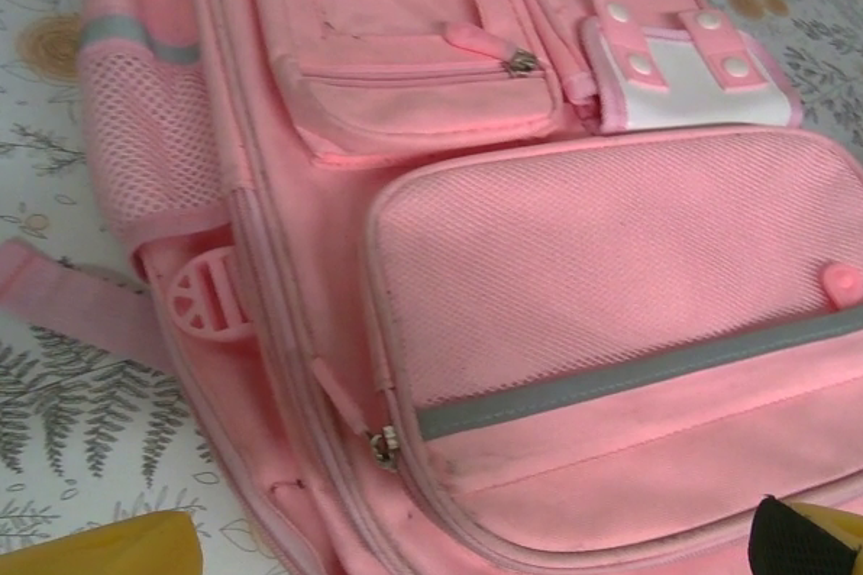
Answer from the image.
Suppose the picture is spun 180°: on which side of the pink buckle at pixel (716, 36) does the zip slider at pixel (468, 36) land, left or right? Right
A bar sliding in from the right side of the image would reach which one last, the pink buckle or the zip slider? The zip slider
